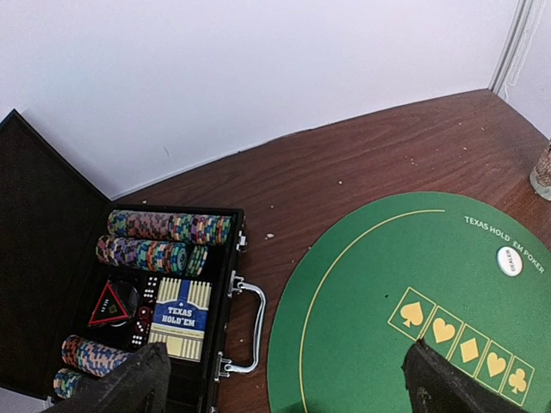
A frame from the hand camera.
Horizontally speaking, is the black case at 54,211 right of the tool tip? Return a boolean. false
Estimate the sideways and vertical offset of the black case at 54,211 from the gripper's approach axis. left: 302 millimetres, down: 33 millimetres
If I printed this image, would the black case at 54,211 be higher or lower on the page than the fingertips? higher
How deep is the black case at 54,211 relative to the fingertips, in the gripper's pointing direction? roughly 202 millimetres
